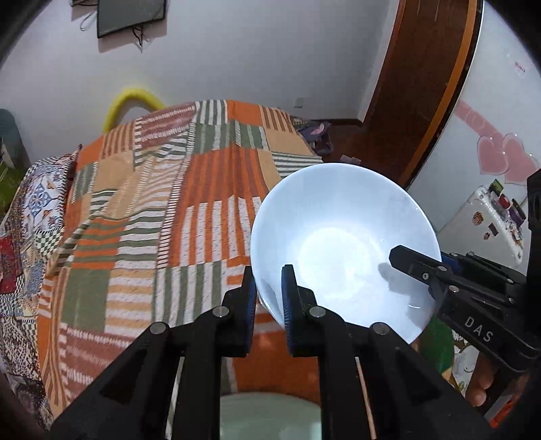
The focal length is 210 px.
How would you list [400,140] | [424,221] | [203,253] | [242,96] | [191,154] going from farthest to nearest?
[400,140] → [242,96] → [191,154] → [203,253] → [424,221]

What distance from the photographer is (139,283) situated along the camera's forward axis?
0.778 feet

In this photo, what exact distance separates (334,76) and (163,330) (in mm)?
1983

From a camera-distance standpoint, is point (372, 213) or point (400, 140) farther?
point (400, 140)

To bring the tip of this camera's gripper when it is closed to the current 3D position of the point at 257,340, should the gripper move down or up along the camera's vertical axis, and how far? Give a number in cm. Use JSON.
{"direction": "down", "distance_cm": 10.2}

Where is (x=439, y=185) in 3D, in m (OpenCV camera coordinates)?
(0.995, -0.200, 0.925)

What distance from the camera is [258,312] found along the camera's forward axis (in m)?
0.230

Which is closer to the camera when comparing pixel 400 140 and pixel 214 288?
pixel 214 288

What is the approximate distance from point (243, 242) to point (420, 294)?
0.704ft

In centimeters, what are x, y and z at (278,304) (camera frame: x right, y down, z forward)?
(0.4, 4.9, 11.3)

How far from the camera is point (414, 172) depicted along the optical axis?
1061mm

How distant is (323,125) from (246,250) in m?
1.340

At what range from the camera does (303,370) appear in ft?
0.600

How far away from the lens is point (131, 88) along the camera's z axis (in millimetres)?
838

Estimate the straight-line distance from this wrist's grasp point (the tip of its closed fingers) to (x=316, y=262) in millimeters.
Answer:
47

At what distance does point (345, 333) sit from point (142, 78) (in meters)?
1.404

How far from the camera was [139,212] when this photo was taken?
319 millimetres

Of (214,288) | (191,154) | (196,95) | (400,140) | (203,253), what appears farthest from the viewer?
(400,140)

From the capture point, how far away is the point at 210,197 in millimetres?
335

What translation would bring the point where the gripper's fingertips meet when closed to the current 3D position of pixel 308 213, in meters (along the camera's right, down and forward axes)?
(0.030, -0.040, 0.035)

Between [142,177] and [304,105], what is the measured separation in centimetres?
159.1

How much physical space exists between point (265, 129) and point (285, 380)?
1.866 feet

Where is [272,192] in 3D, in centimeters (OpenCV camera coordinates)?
(0.0, -1.8, 14.0)

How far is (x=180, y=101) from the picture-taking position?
108.9cm

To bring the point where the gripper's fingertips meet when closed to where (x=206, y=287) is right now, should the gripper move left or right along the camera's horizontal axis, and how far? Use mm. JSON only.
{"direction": "left", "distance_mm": 78}

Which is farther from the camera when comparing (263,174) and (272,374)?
(263,174)

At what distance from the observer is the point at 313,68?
131.2 cm
